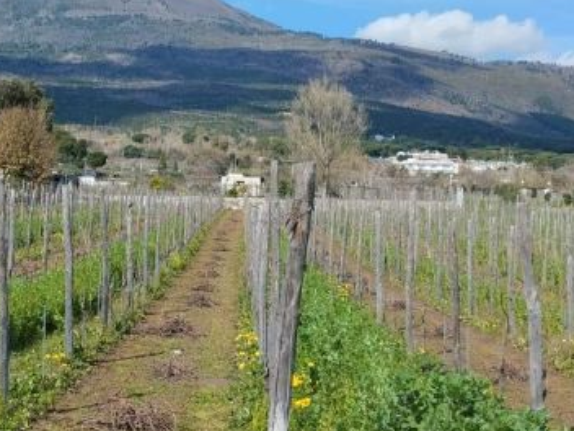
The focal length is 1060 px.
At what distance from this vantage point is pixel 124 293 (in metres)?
20.4

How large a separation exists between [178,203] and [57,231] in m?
5.88

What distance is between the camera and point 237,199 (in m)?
70.7

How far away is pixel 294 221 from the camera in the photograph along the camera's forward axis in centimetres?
775

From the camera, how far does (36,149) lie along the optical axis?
47.2m

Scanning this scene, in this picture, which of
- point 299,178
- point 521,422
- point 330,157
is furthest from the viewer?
point 330,157

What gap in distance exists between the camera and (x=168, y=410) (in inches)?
426

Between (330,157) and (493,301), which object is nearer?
(493,301)

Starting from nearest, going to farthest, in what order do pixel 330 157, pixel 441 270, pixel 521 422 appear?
pixel 521 422
pixel 441 270
pixel 330 157

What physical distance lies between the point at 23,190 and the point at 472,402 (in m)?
27.4

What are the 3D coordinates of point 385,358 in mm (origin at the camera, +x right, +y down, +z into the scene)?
(920, 1355, 10381)

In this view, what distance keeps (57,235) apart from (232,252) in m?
6.80

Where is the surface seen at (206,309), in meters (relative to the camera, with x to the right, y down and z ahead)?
(-1.57, 1.80, 20.52)

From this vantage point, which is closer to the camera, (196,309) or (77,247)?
(196,309)

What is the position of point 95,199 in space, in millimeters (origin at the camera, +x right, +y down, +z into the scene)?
(-6956, -552, 38107)

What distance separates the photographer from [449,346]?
16.6 m

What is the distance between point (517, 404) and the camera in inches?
492

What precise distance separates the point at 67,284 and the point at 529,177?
5509 centimetres

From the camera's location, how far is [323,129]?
5476cm

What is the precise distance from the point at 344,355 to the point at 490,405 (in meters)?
4.40

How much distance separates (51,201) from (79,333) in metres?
21.1

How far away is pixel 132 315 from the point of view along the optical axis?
17977 mm

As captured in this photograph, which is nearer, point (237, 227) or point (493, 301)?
point (493, 301)
